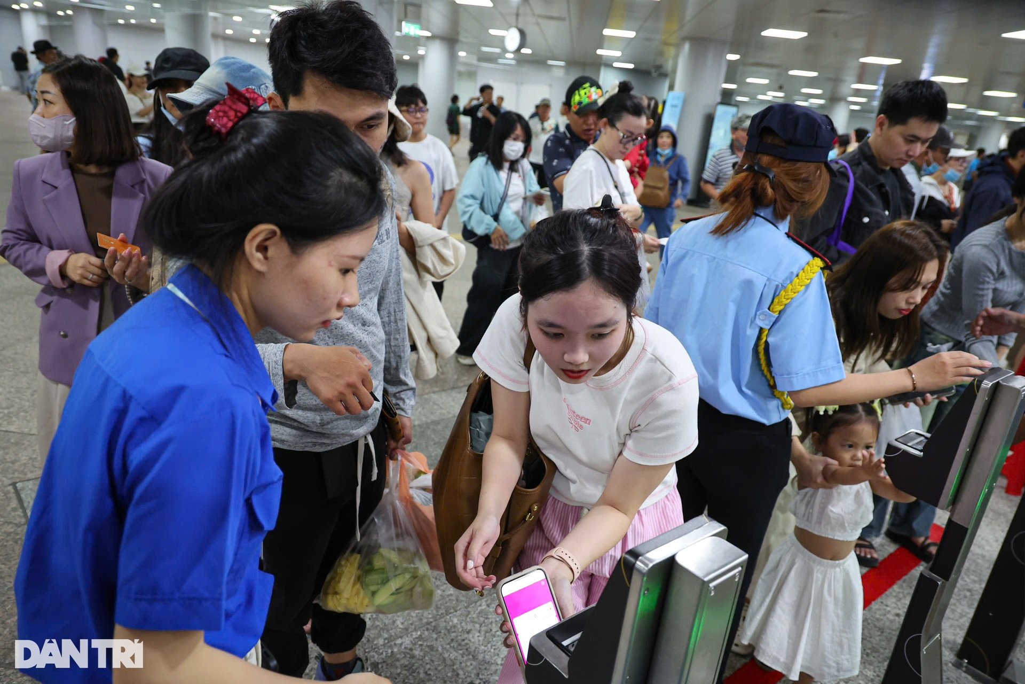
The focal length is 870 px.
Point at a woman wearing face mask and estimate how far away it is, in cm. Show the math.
Pixel: (497, 223)
Opposite edges: (473, 364), (513, 112)
Size in the image = √((513 - 473)² + (364 - 112)²) = 255 px
Actual size ≈ 145.4 cm
Distance from the camera = focal length × actual size / size in the image = 870 × 145.4 / 255 = 496.1 cm
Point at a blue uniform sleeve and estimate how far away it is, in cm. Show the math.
Pixel: (184, 508)
Opposite edges: (158, 630), (211, 394)
Size in the image = √((211 - 158)² + (630 - 394)²) = 242 px
Actual size ≈ 32.4 cm
Distance from the camera = focal length × actual size / size in the image = 870 × 32.4 / 242 = 116.5 cm
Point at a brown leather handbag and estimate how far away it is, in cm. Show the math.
Pixel: (467, 489)
Opposite edges: (467, 590), (486, 374)
Size in the image = √((486 - 467)² + (590 - 374)²) = 217 px
Actual size ≈ 49.5 cm
Distance from the camera = focal length × actual size / size in the image = 870 × 49.5 / 217 = 198.5 cm
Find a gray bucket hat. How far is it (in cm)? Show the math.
Pixel: (220, 82)
Opposite edges: (168, 96), (266, 72)
Size in the image = √((266 - 168)² + (96 - 72)²) = 101 px
Actual size ≈ 23.1 cm
Distance from the camera = focal length × actual size / size in the image = 870 × 23.1 / 101 = 199.0 cm
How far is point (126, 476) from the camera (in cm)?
116.6
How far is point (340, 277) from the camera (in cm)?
131.4
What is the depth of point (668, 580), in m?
1.141
